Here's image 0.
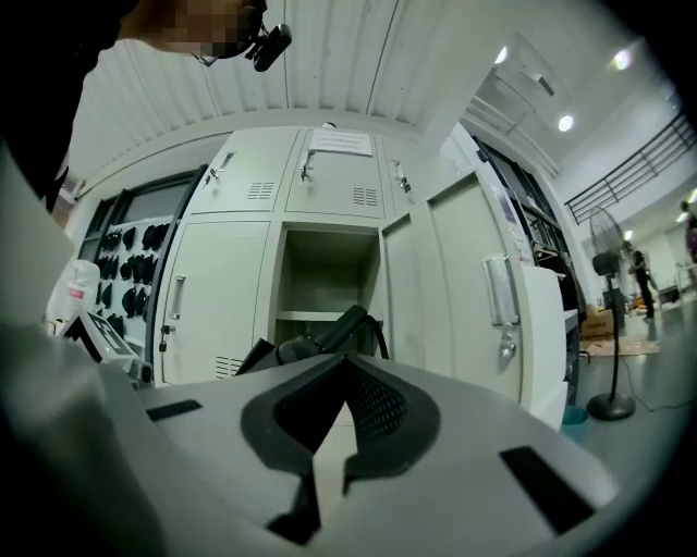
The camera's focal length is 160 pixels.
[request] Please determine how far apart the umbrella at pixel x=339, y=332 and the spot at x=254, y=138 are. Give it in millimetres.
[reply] 710
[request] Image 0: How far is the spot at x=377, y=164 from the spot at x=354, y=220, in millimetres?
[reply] 252
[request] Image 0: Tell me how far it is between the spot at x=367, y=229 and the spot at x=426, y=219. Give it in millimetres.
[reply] 157
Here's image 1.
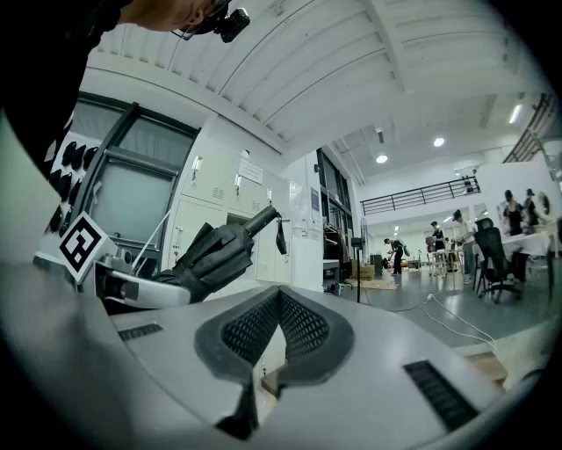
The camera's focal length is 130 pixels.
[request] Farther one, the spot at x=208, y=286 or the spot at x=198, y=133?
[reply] spot at x=198, y=133
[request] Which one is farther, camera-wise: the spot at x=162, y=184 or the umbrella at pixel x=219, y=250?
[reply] spot at x=162, y=184
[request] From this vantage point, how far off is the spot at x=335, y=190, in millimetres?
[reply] 4663
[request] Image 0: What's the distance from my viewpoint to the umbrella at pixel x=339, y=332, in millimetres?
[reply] 213
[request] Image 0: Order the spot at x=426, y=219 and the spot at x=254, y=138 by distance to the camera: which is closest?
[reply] spot at x=426, y=219
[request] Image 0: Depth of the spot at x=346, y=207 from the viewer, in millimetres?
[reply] 404
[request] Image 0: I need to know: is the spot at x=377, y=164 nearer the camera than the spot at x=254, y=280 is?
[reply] no
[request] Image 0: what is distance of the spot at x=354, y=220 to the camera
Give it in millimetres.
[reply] 396
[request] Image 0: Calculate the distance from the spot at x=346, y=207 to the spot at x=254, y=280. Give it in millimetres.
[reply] 281
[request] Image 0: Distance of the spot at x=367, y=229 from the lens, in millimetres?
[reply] 407
